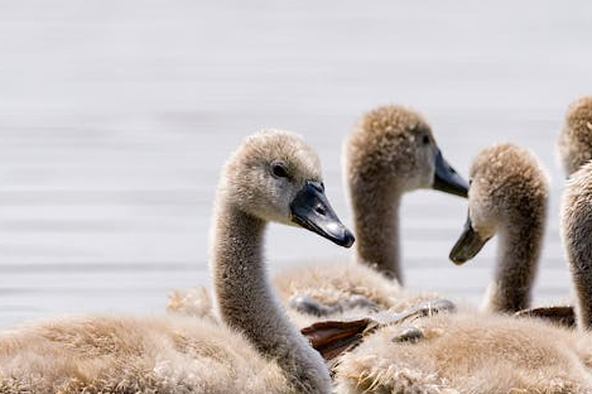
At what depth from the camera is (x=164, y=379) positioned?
10982 mm

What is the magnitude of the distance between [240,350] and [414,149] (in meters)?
4.03

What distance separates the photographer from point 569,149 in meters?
14.2

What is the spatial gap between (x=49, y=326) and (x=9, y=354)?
0.28 m

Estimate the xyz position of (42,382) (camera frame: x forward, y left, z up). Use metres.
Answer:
(10.86, 1.19, -0.87)

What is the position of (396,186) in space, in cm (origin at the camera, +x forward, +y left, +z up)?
(1518, -66, 7)

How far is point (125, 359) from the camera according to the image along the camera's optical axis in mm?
10977

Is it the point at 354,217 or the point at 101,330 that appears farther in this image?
the point at 354,217

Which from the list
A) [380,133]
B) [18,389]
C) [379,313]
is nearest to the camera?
[18,389]

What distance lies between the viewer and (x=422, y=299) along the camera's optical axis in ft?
43.2

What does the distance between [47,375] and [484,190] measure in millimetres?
3385

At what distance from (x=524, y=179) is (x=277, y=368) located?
2.23 metres

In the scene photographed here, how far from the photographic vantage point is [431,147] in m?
15.3

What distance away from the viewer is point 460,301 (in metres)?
13.2

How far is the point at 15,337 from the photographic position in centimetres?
1102

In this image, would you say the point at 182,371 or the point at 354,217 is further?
the point at 354,217

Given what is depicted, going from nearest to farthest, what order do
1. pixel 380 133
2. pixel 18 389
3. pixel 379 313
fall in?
pixel 18 389 < pixel 379 313 < pixel 380 133

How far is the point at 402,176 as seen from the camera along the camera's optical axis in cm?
1517

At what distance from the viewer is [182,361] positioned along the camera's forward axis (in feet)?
36.4

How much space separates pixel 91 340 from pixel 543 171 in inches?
134

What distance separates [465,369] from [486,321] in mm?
469

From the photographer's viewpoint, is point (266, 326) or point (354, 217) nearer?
point (266, 326)

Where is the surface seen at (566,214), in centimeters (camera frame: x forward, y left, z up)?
(1210, -141, -9)
